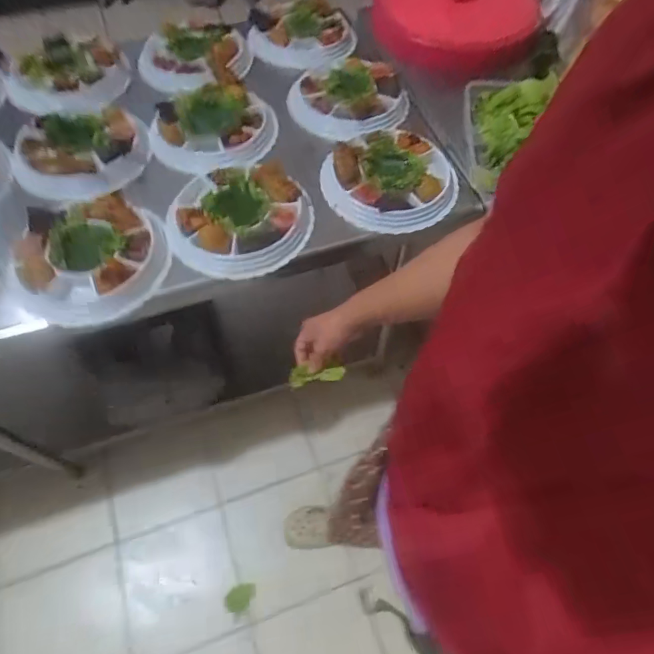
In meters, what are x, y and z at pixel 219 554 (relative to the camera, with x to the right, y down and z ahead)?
(-0.297, 0.628, 1.232)

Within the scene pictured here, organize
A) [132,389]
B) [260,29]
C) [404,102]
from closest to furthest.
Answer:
1. [404,102]
2. [260,29]
3. [132,389]

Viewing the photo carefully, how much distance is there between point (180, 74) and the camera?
0.937 meters

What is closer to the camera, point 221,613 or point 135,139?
point 135,139

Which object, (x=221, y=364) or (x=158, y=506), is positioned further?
(x=158, y=506)

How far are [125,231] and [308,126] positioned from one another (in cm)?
39.0

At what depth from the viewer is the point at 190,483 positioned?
1289mm

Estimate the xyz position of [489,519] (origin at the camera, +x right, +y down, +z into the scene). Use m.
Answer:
(0.083, 0.098, 0.228)

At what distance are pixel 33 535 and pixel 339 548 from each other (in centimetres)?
82.6

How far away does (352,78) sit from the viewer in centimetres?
89.0

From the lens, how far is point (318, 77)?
0.895 m

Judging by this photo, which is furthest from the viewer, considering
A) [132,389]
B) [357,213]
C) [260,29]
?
[132,389]

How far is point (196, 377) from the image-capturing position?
112.3 centimetres

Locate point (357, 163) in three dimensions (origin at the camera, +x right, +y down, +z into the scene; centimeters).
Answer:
(5.1, -27.7, 75.7)

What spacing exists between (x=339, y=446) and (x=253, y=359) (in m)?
0.421

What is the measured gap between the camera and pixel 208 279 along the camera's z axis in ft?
2.223

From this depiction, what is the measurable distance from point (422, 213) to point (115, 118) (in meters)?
0.569

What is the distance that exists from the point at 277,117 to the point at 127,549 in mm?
1161

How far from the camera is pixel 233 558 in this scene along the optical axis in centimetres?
123.2

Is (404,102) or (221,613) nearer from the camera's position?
(404,102)

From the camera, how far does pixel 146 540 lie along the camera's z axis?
4.042 feet

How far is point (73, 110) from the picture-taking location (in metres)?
0.910

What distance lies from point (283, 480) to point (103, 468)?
495 mm
